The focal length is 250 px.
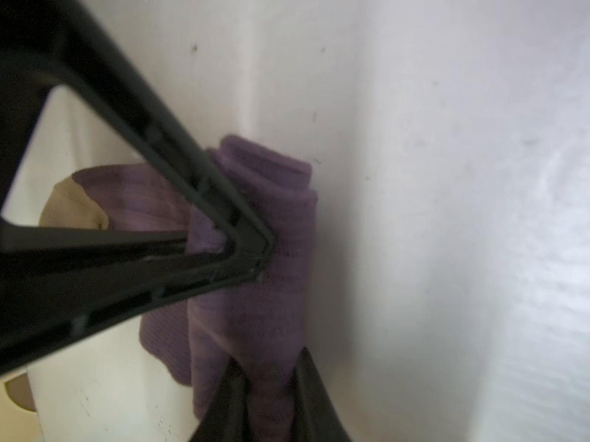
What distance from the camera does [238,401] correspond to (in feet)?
0.22

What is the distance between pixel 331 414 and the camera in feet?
0.21

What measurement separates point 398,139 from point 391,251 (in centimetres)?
3.2

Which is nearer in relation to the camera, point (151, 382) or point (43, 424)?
point (151, 382)

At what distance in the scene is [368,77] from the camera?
7.6 centimetres

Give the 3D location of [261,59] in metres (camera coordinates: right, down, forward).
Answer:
(-0.013, -0.055, 0.089)

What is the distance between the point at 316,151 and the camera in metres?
0.09

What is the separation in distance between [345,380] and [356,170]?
0.249 ft

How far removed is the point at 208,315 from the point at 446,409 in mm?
82

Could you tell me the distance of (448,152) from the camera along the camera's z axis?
7.1cm

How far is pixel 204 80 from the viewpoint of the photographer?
10.2cm

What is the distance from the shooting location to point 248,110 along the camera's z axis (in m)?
0.10

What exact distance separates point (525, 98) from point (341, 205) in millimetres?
50

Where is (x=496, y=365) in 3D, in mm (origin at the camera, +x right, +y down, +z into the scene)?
(57, 38, 76)

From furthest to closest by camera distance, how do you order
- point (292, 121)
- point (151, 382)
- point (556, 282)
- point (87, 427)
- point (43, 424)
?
1. point (43, 424)
2. point (87, 427)
3. point (151, 382)
4. point (292, 121)
5. point (556, 282)

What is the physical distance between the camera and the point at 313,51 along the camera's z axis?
0.08 m

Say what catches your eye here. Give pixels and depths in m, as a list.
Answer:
- purple sock (254,306): 0.079 m
